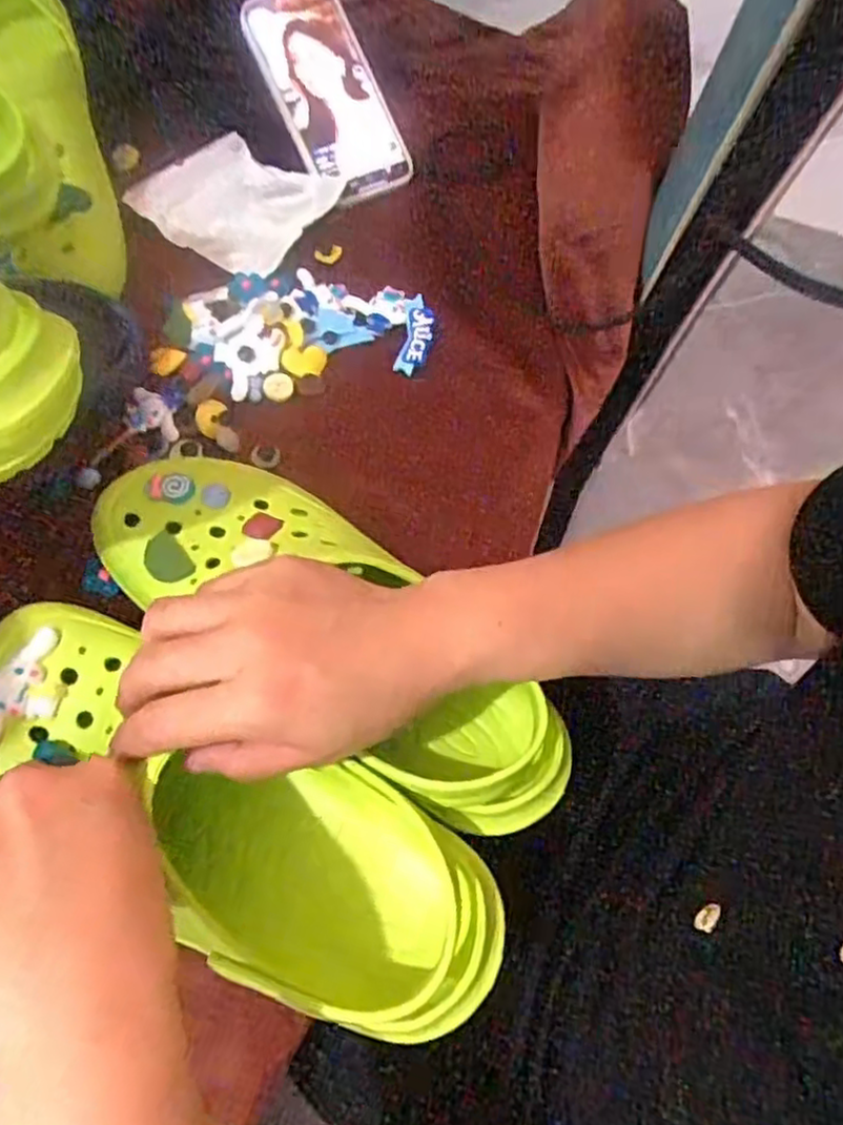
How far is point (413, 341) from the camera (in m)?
0.513
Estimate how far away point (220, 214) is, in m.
0.563
